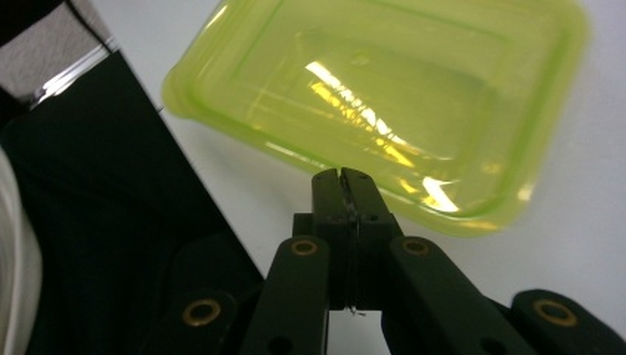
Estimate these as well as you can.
How far is the point at (422,323) from where the picture was taken, in millimetres? Answer in JSON.
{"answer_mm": 55}
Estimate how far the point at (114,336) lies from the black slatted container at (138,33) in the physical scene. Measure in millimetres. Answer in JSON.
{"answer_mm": null}
Let me know the depth of the container at (384,95). Measure in millimetres. Answer in JSON.
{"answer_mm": 180}
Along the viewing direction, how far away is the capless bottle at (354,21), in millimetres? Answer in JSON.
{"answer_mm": null}
How far is the point at (561,182) from me, looking through this camera, in millimetres? Answer in JSON.
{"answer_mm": 151}
